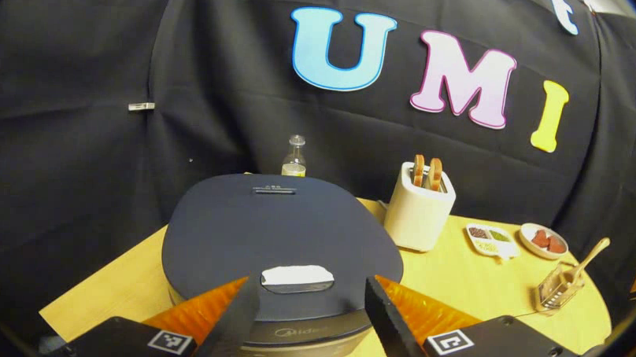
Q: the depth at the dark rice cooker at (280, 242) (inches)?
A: It's about 8 inches away.
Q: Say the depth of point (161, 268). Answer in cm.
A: It's 34 centimeters away.
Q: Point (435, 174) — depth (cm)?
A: Somewhere near 50 centimeters.
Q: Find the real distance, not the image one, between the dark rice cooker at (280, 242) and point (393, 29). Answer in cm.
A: roughly 76 centimeters
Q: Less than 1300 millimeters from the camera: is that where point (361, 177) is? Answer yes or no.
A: yes
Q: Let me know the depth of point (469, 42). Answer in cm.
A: 59 centimeters.
